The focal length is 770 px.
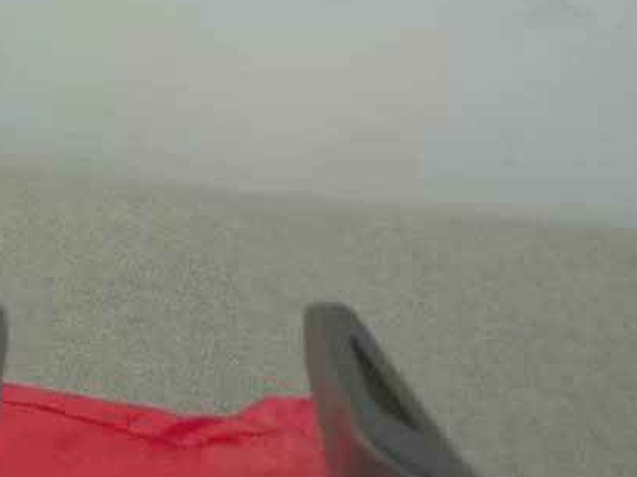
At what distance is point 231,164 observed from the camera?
583mm

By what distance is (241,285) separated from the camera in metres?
0.341

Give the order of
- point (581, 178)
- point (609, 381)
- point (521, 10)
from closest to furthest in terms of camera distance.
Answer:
point (609, 381) < point (521, 10) < point (581, 178)

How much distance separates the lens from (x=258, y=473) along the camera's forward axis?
9.87 inches

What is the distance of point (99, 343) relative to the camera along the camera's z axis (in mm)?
294

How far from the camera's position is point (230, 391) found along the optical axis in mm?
282

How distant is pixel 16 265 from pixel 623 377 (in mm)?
258

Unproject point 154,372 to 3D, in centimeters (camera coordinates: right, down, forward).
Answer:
(-6.3, 5.1, 28.4)

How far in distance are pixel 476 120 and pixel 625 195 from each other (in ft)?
0.389

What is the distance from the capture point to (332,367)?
0.097 m

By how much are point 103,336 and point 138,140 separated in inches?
11.97

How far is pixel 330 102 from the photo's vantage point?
1.816 ft

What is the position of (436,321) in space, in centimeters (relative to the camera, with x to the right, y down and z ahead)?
(4.8, 3.5, 33.7)

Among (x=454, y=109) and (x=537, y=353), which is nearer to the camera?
(x=537, y=353)

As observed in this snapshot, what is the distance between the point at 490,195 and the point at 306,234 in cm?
23.6

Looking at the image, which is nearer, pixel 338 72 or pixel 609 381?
pixel 609 381

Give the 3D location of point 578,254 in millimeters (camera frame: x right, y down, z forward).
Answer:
(123, 8, 405)

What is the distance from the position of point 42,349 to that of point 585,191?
0.422 m

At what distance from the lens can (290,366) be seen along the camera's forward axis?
0.299 m

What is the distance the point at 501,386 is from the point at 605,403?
0.123 feet

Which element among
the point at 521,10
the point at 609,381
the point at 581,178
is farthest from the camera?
the point at 581,178

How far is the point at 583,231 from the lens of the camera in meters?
0.427

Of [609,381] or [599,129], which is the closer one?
[609,381]
